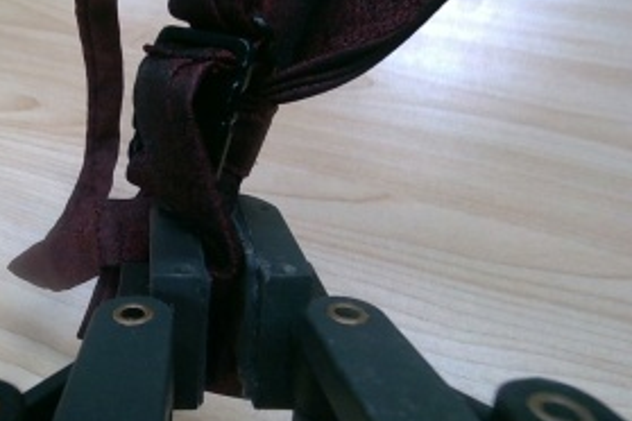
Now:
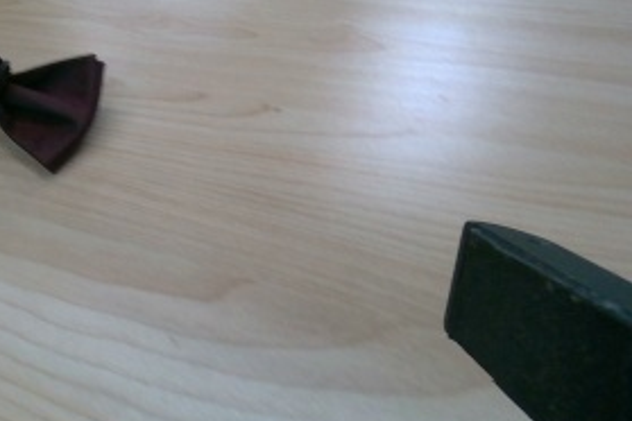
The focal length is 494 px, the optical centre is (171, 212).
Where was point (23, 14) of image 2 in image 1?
[0, 22]
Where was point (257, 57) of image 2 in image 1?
hidden
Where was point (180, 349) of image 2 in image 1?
out of view
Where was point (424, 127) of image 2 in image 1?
[403, 192]
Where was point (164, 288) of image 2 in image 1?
hidden
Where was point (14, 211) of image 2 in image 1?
out of view
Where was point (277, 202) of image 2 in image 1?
hidden
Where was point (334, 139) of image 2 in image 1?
[309, 202]
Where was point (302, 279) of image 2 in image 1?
hidden
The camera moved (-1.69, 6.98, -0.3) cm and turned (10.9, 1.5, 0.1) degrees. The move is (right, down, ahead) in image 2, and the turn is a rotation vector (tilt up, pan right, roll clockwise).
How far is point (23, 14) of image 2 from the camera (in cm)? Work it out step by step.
Same point in image 1: (0, 22)
Lens distortion: small
Corrected for the turn = (0, 22) rotated by (-10.9, -1.5, -0.1) degrees = (-6, 123)
Parallax in y = 123 − 14 = 109 px
Pixels from centre = 123 − 212 = -89 px
Depth = (focal length × move down − pixels from centre × move ahead) ÷ parallax = (494 × 6.98 − (-89) × (-0.3)) ÷ 109 = (3448.12 − 26.7) ÷ 109 = 3421.42 ÷ 109 = 31.4 cm
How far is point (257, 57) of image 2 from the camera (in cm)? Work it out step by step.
Same point in image 1: hidden, so can't triangulate
Depth ≈ 26.1 cm
